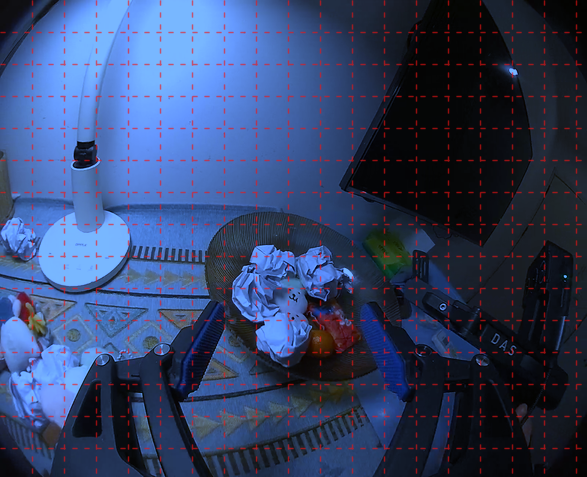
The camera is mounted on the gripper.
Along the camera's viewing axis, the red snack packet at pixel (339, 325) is 28 centimetres out.
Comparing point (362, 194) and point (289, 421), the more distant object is point (362, 194).
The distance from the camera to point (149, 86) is 21 centimetres.
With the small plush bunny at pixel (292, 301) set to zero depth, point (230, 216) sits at 11 centimetres.
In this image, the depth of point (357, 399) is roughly 23 centimetres.
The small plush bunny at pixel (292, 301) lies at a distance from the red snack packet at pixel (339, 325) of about 7 centimetres.
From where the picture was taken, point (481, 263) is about 96 centimetres away.
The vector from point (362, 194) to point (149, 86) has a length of 35 centimetres.
